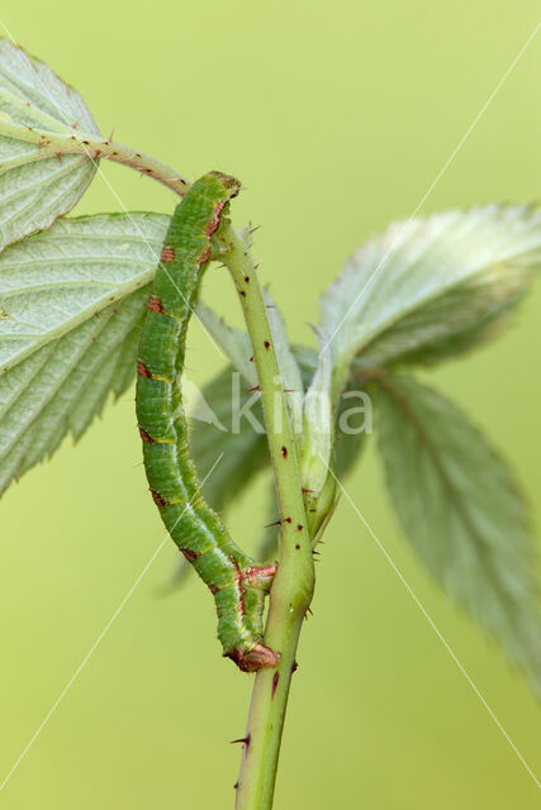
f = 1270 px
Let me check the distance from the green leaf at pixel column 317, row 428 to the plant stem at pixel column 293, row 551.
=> 0.009 m
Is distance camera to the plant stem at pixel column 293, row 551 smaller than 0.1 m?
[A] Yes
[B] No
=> A
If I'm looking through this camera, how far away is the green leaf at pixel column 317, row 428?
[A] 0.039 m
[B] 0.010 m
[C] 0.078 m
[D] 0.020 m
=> C
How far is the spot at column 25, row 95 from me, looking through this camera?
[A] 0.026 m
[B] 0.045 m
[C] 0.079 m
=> C
